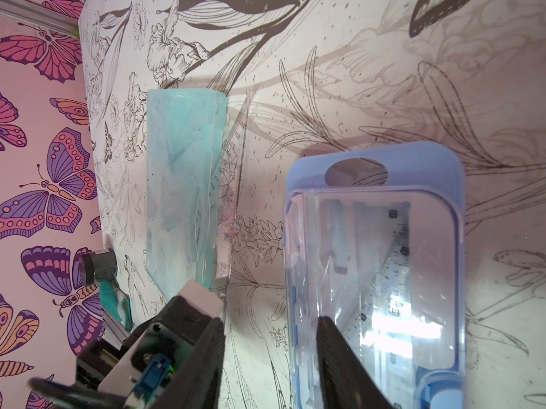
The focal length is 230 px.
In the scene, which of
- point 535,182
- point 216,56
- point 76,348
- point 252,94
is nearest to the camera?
point 535,182

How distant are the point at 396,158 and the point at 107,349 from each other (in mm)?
233

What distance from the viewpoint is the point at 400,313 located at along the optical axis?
0.129 metres

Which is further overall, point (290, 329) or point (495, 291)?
point (290, 329)

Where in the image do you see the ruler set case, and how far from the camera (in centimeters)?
(373, 154), 13.3 centimeters

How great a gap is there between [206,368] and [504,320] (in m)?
0.140

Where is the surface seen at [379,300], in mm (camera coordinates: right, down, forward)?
(63, 52, 137)

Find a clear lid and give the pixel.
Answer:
[430, 269]

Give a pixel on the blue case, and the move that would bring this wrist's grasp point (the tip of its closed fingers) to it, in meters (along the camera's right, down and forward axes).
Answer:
[427, 160], offset (0.078, -0.070, 0.019)

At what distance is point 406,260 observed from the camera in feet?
0.409

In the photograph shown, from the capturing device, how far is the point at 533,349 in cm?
11.0

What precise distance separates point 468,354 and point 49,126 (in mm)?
870

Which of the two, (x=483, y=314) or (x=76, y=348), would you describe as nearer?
(x=483, y=314)

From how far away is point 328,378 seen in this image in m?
0.082

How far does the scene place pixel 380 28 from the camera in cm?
13.4

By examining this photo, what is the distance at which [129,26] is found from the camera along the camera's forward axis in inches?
14.26

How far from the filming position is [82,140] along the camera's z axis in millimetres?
639

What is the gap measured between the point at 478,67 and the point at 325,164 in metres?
0.084

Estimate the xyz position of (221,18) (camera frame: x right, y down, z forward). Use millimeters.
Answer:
(-51, -170, 221)

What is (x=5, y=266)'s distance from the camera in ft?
1.755
